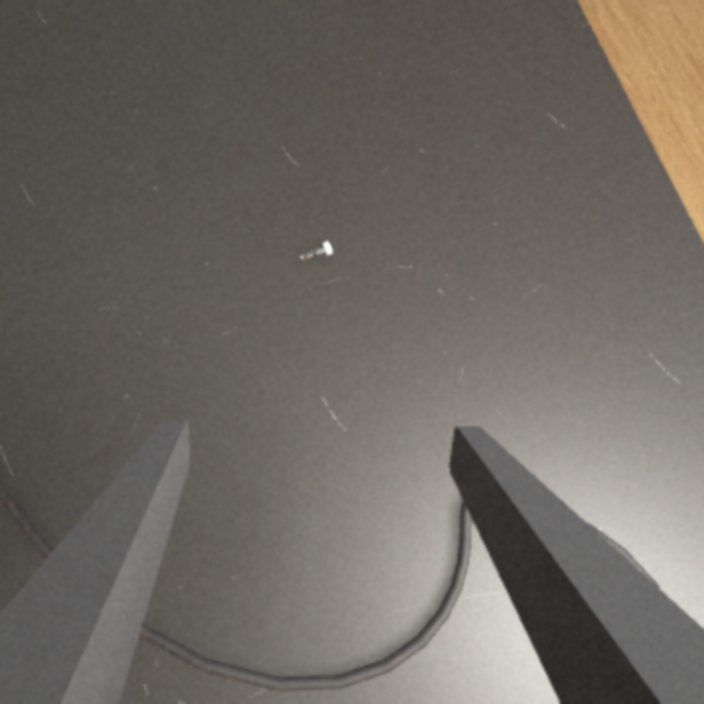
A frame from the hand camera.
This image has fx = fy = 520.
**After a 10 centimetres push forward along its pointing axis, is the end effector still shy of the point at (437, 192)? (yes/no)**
yes

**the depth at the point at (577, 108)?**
around 32.5 centimetres

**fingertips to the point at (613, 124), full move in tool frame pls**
19.2 centimetres right / 9.1 centimetres up / 23.2 centimetres forward

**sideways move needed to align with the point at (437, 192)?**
8.0 centimetres right

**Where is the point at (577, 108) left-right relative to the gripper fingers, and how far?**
17.4 centimetres right

